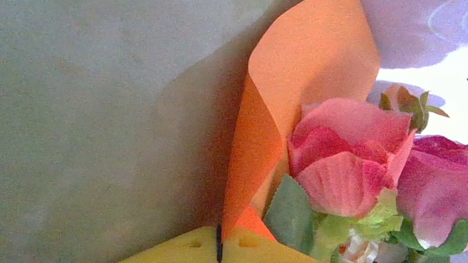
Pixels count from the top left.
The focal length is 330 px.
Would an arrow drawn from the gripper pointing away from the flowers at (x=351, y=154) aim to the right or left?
Left

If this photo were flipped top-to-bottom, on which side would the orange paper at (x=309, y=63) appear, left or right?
Right

